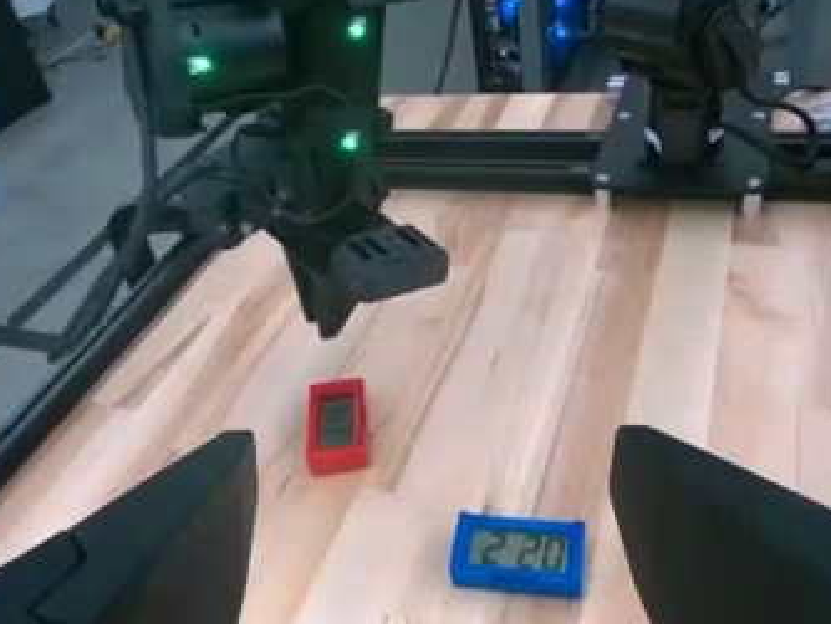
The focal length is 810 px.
1. I'm curious how wide the blue clock at 518,553 is. Measure in centimeters. Roughly is fine. Digits only.
4
2. Can you see whether the red clock at 334,426 or the blue clock at 518,553 is farther from the camera?
red clock
3. Quick check: how far is the blue clock at 518,553 from the red clock at 334,426, in centimeters? Roughly is fine. Digits only.
14
4. Please tell me how long the blue clock at 518,553 is. Measure in centimeters. Roughly is fine. Digits only.
6
